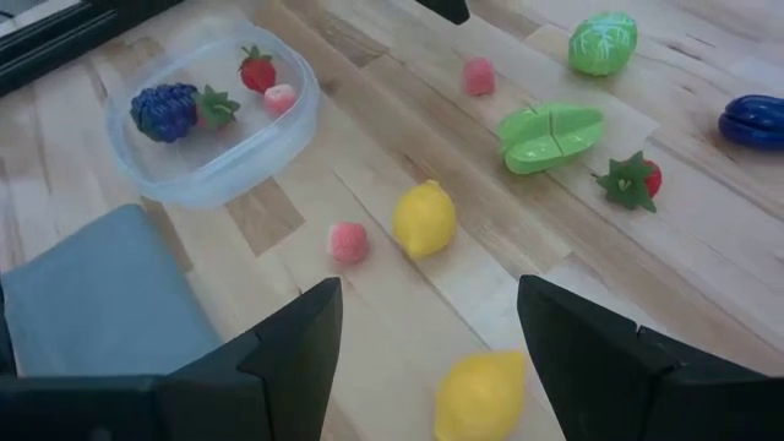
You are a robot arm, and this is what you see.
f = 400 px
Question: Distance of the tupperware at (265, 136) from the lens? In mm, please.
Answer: Around 313 mm.

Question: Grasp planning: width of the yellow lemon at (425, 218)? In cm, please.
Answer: Around 4.4 cm.

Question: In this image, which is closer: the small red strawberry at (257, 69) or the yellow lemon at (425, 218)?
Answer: The yellow lemon.

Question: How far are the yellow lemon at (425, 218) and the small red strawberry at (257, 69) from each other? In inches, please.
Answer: Around 9.0 in.

